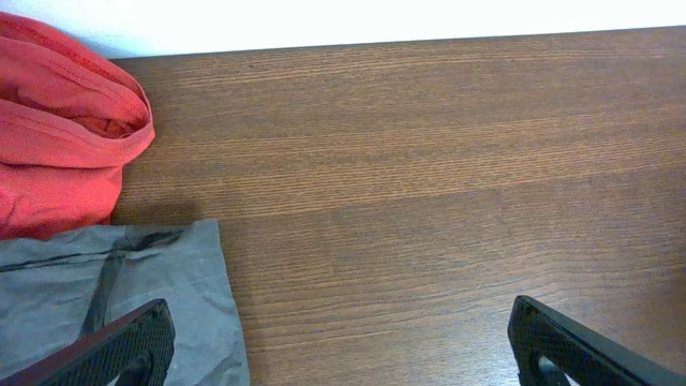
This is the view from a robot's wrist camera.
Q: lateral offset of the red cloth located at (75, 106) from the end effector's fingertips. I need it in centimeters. left by 20
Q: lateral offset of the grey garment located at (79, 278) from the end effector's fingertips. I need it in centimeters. left by 18
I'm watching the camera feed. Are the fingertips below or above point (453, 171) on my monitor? below
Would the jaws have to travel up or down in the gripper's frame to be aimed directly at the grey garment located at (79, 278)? down
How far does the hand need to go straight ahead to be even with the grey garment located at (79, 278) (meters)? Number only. 0.11
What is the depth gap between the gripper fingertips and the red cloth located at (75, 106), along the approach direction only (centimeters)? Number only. 19
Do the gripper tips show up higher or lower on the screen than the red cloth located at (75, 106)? lower
